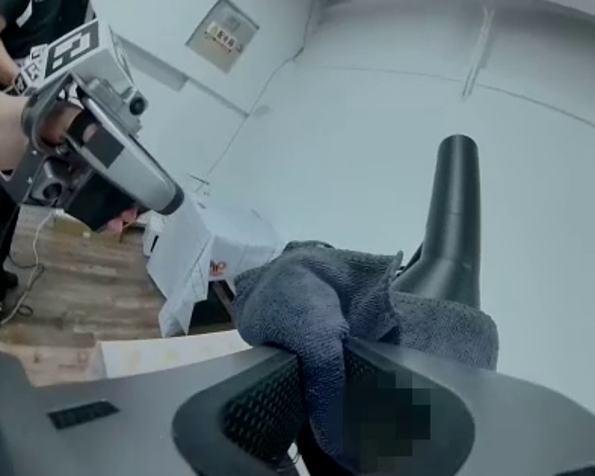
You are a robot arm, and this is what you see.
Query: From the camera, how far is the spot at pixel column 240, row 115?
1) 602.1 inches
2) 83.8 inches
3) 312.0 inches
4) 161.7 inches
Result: 2
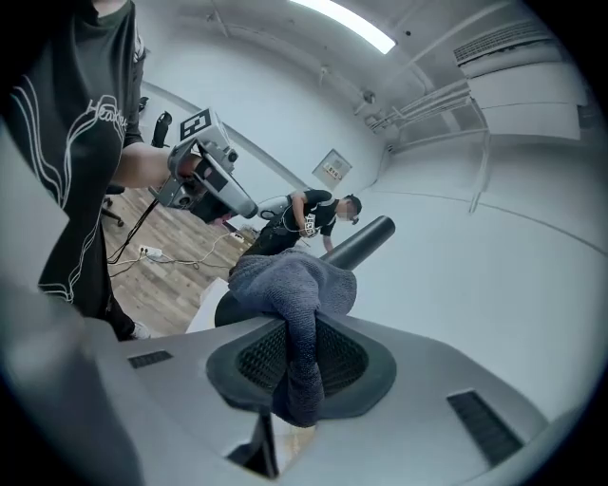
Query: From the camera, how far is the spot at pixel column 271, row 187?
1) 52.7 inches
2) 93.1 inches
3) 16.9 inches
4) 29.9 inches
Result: 2
